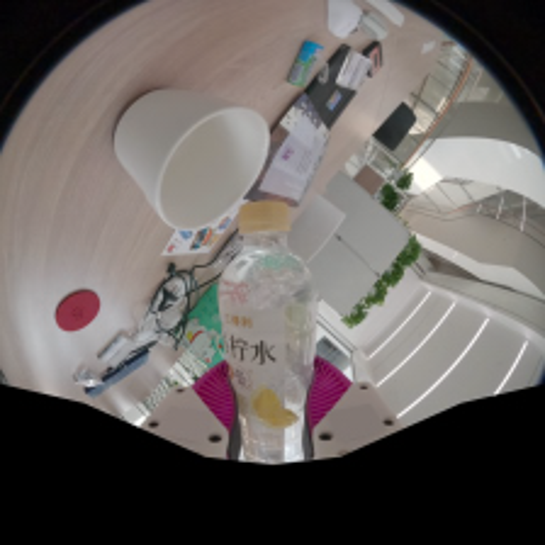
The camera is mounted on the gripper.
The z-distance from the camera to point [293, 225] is 97 centimeters.
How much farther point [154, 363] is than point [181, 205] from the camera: 53 centimeters.
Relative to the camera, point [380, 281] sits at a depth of 282 centimeters.
